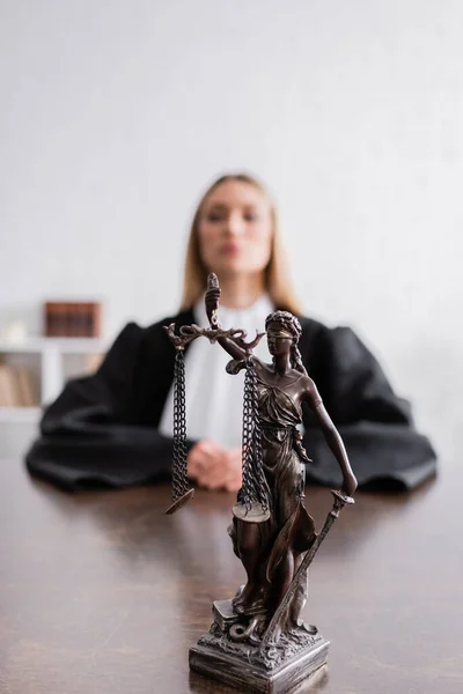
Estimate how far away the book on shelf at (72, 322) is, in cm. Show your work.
Edges: (44, 319), (100, 319)
True span ≈ 27.7 cm
Apparent span = 100 - 44 = 56 px
Focal length ≈ 720 px
Distance = focal length * true span / apparent span = 720 * 27.7 / 56 = 356.1 cm
